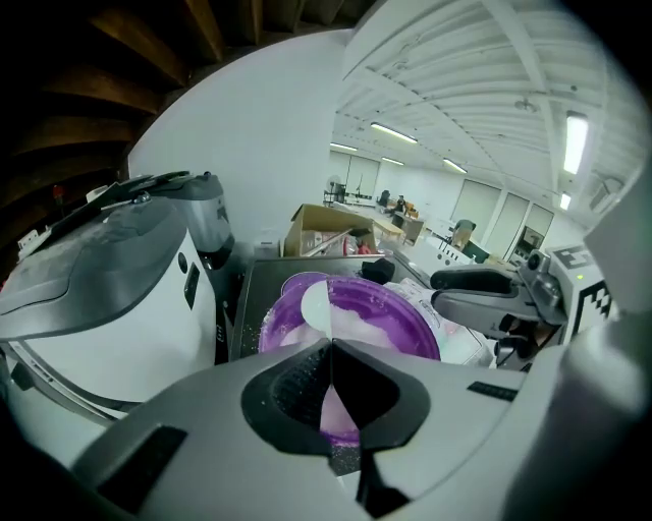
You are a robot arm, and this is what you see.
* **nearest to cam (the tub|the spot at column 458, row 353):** The tub.
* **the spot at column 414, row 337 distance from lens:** 6.1 inches.
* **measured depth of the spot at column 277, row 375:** 2.4 inches.
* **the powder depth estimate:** 8.0 inches.
